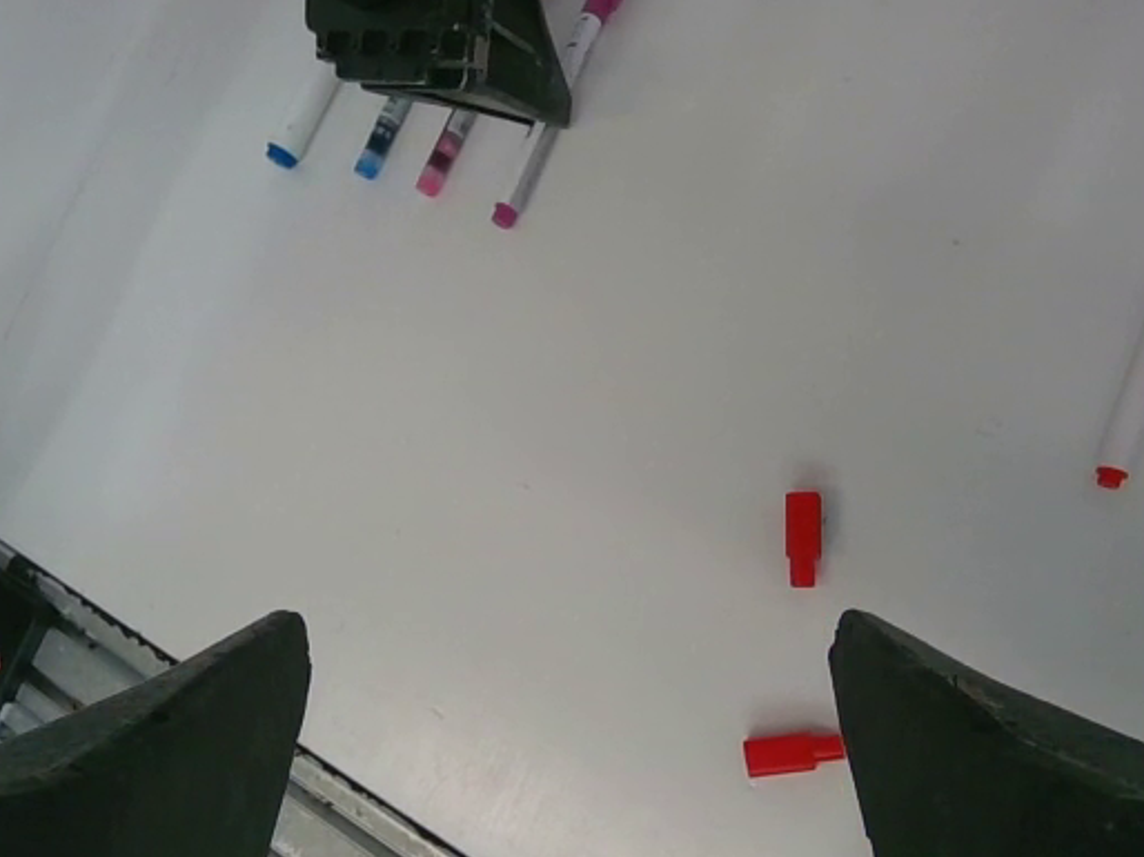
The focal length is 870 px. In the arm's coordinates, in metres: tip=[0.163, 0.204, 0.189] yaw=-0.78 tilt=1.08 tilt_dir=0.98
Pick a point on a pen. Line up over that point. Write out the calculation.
Pen: pixel (1122, 435)
Where the gripper would land: (728, 643)
Error right in the picture ≈ 0.134 m
Error up in the picture ≈ 0.069 m
Picture right, in the arm's axes = (cos(yaw), sin(yaw)) = (cos(-0.78), sin(-0.78)) = (0.711, -0.703)
Picture up, in the arm's axes = (-sin(yaw), cos(yaw)) = (0.703, 0.711)
Move = error right × picture right + error up × picture up = 0.134 × (0.711, -0.703) + 0.069 × (0.703, 0.711) = (0.144, -0.045) m
Goal = tip + move = (0.163, 0.204) + (0.144, -0.045) = (0.307, 0.159) m
Length of the move = √(0.144² + (-0.045)²) = 0.151 m
Lined up before moving (within 0.02 m)? 0.151 ≥ 0.02, so no
